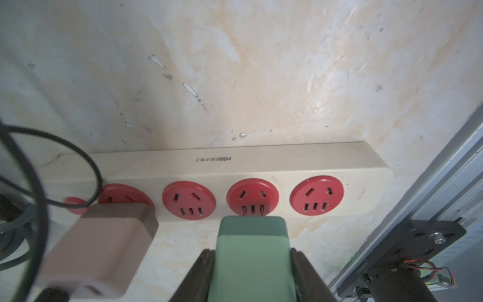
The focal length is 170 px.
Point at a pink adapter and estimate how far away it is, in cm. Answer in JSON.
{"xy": [104, 243], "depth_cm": 8.8}
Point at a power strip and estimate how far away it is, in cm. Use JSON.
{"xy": [261, 162], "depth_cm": 11.2}
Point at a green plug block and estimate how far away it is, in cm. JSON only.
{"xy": [252, 235], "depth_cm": 8.5}
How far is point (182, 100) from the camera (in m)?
0.10
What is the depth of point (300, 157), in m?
0.12
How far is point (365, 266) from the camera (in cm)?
23.0
